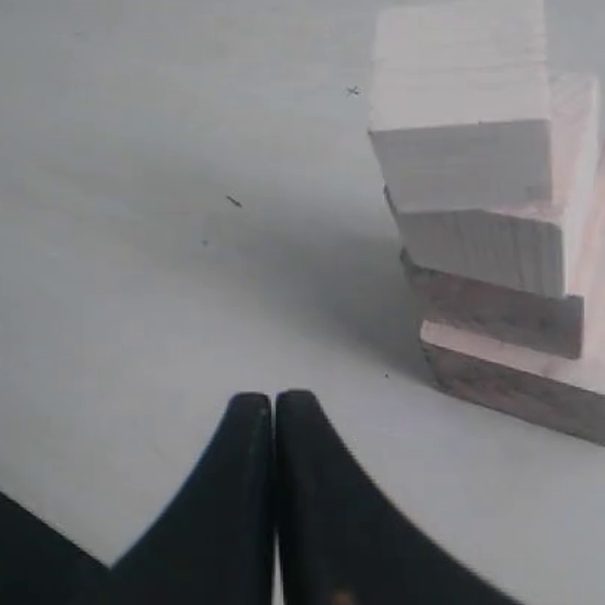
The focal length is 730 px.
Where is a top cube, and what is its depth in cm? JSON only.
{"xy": [460, 95], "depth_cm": 16.7}
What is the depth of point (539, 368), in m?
0.279
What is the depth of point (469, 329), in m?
0.291
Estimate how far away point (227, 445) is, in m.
0.097
